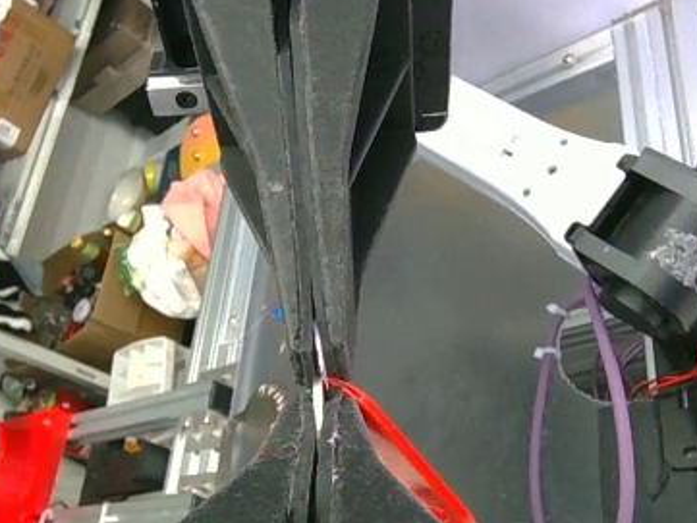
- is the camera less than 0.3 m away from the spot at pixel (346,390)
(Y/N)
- Y
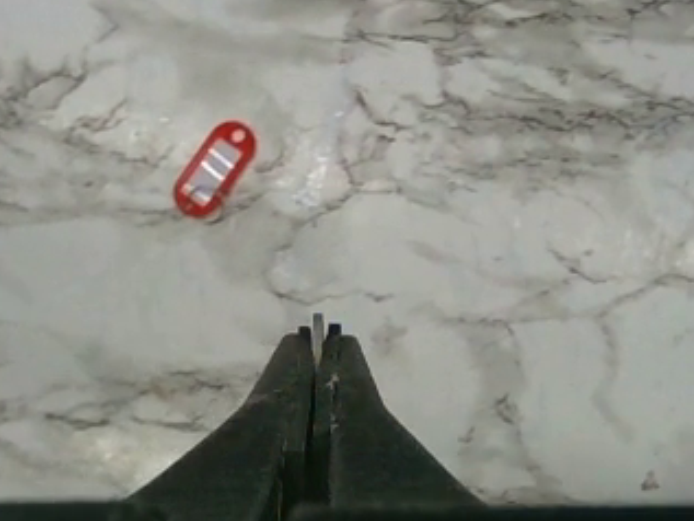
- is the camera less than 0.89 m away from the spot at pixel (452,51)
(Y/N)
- Y
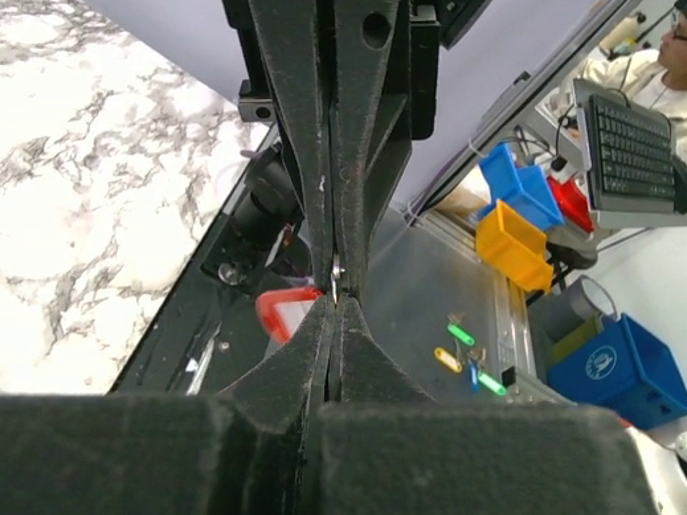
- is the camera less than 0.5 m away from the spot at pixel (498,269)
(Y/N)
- N
